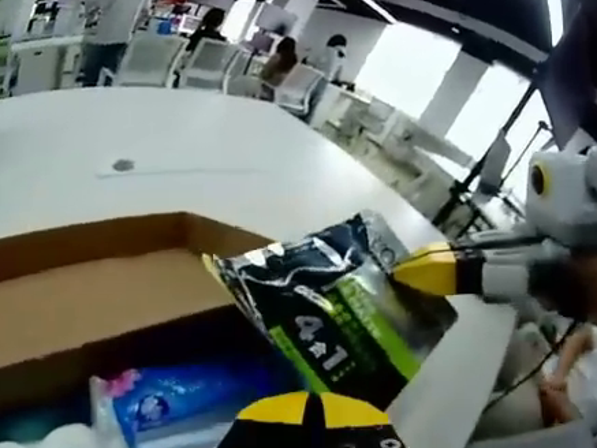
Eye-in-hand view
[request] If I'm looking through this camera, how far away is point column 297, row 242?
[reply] 0.19 metres.
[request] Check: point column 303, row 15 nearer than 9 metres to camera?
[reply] Yep.
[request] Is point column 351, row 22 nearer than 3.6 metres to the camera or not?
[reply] Nope.
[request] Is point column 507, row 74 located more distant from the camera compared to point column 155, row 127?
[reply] Yep.
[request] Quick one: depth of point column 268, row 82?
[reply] 2.77 metres.
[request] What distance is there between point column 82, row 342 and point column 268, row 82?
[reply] 3.08 metres.
